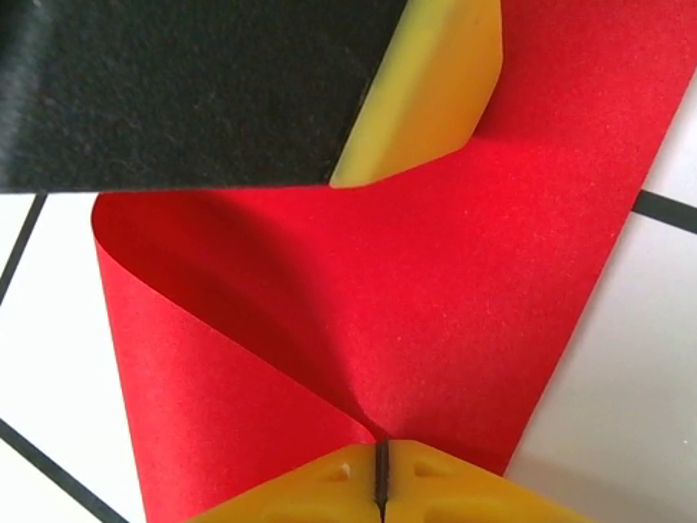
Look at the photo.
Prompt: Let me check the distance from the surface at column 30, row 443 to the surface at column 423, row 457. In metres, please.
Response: 0.100 metres.

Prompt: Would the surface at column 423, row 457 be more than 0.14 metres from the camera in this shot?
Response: No.

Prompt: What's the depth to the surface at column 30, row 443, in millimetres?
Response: 133 millimetres.

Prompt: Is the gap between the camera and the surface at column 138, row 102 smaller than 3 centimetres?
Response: No.

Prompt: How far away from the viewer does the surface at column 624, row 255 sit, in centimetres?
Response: 9.0 centimetres.

